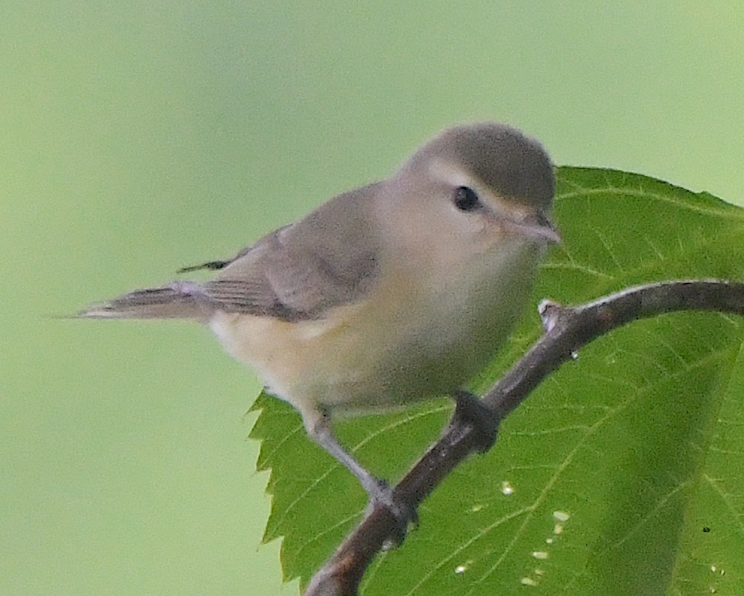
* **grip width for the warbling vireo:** 47mm.
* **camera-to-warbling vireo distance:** 409mm.
